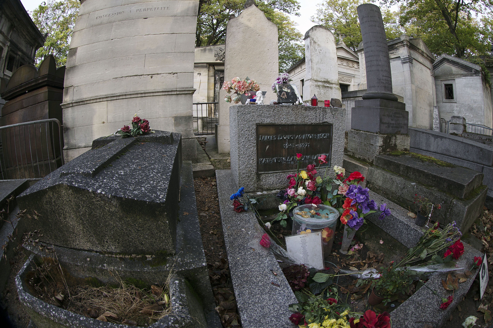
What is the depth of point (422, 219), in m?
2.72
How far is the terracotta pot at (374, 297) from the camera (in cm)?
189.5
